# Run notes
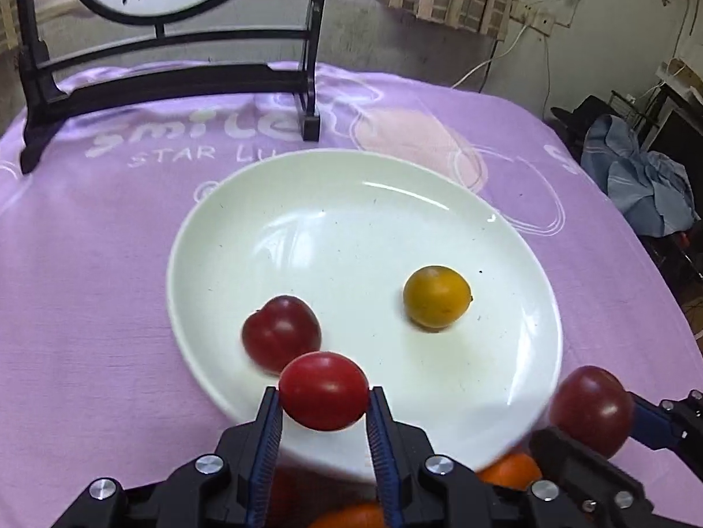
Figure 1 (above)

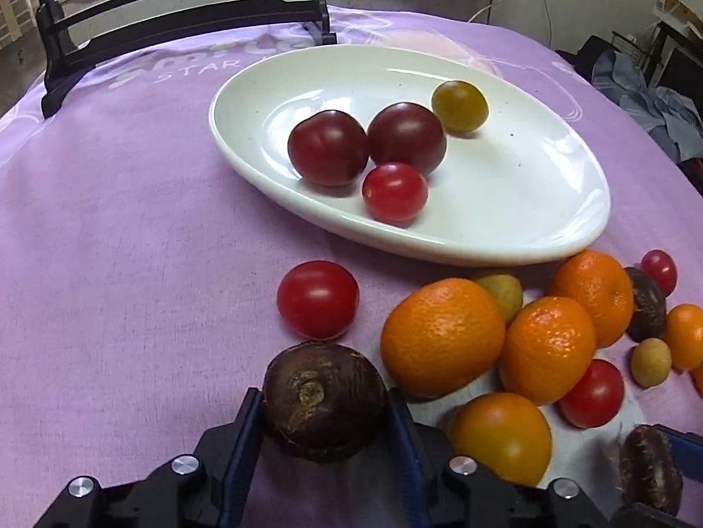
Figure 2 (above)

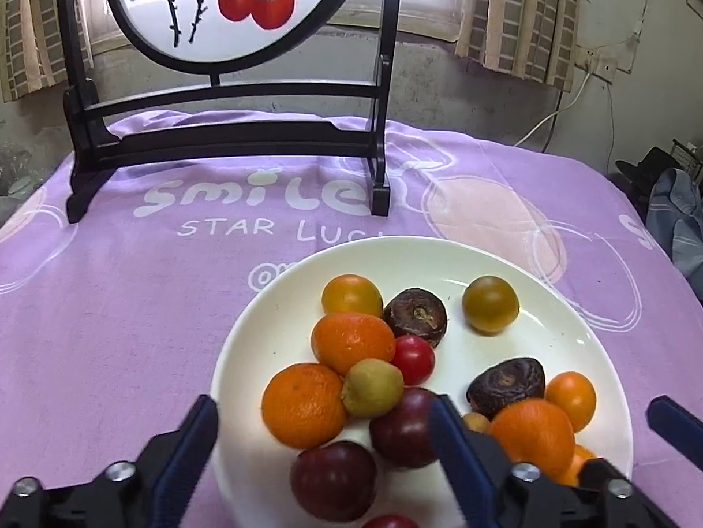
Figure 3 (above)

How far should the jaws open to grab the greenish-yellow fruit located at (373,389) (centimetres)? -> 2.7
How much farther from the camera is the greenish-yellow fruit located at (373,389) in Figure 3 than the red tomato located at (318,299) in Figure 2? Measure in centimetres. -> 2.3
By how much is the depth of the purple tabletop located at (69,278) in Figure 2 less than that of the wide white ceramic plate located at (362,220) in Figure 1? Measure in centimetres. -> 11.8
